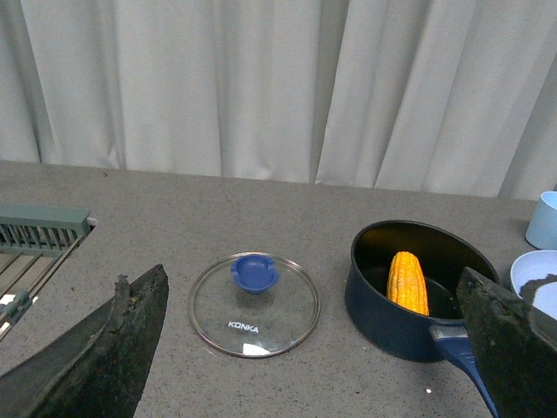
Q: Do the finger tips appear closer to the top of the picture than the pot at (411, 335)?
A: yes
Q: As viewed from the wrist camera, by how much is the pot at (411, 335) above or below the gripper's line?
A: 228mm down
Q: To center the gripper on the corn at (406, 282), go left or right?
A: right
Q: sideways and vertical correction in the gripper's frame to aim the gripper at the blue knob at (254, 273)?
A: 39mm left and 215mm down
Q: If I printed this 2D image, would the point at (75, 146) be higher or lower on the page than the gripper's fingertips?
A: higher
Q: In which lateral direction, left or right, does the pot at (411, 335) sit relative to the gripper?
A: right
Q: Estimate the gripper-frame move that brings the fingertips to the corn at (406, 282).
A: 147mm right, 216mm down and 245mm forward
